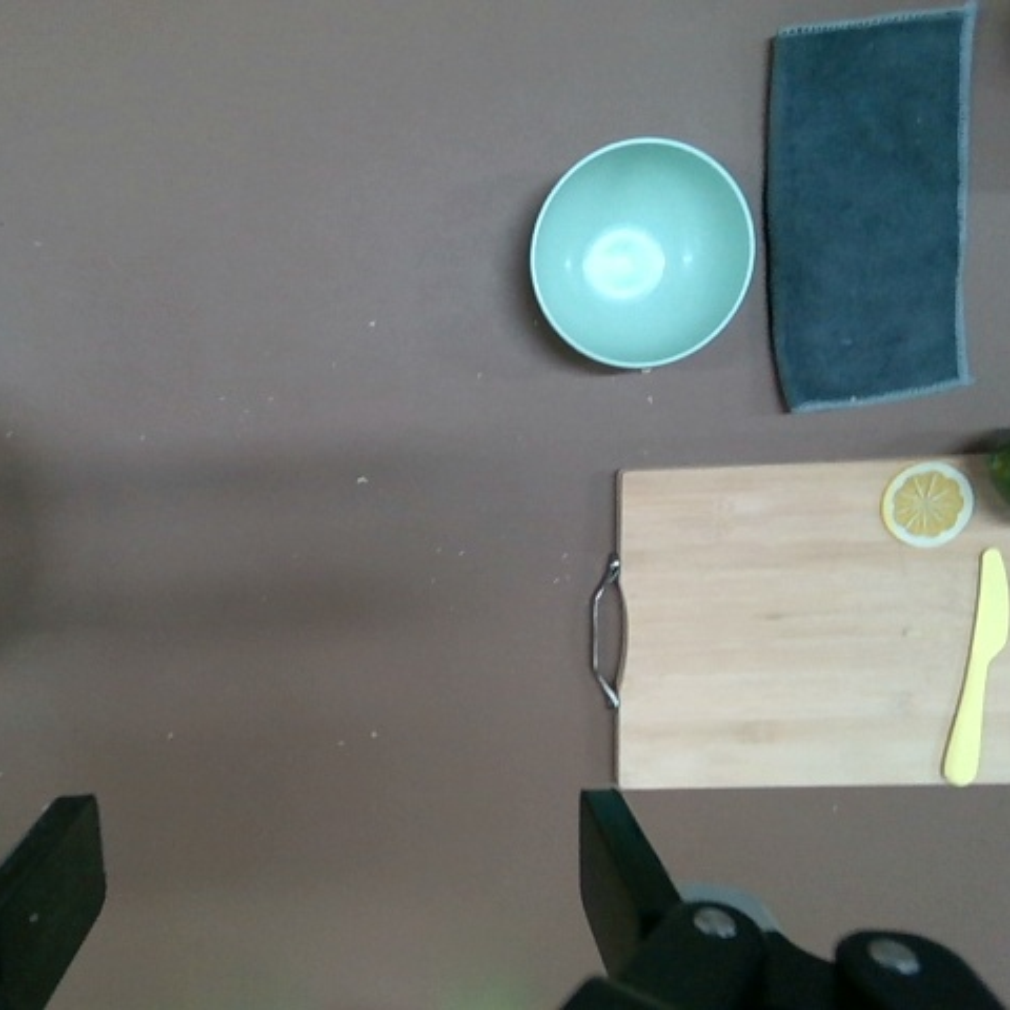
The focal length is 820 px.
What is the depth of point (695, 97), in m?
0.519
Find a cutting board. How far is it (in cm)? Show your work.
Location: (796, 640)
Opposite edges: (836, 463), (841, 783)
Apparent size = √((841 − 836)² + (783 − 463)²) = 320 px
Actual size ≈ 23.7 cm
Distance from the camera = focal length × actual size ÷ apparent size = 820 × 23.7 ÷ 320 = 60.7 cm
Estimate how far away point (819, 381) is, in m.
0.545
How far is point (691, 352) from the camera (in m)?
0.551
